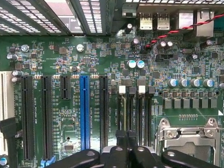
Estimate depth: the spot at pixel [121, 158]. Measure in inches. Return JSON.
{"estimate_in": 3.7}
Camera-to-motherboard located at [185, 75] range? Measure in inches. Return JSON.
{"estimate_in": 7.6}
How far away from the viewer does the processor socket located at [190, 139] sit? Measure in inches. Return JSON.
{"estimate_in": 7.5}
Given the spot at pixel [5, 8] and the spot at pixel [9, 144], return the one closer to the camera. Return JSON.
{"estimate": "spot at pixel [5, 8]"}
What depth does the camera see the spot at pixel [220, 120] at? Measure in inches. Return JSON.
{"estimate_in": 7.7}
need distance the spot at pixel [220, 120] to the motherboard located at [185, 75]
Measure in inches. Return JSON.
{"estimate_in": 2.6}
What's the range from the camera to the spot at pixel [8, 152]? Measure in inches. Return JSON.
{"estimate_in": 6.9}
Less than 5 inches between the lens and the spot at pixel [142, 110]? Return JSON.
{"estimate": false}
